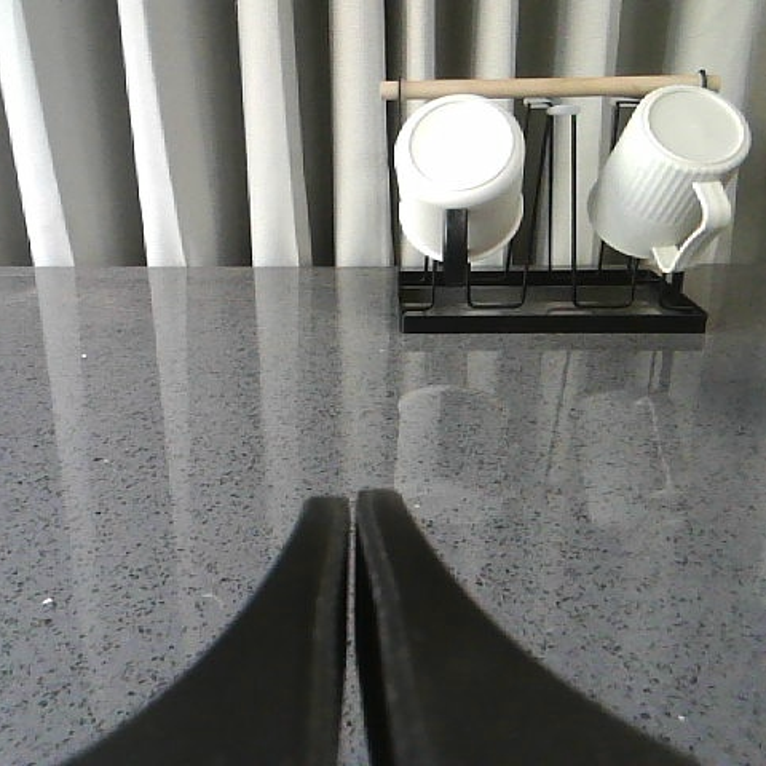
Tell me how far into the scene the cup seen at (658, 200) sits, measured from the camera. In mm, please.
Approximately 526 millimetres.
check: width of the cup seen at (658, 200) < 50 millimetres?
no
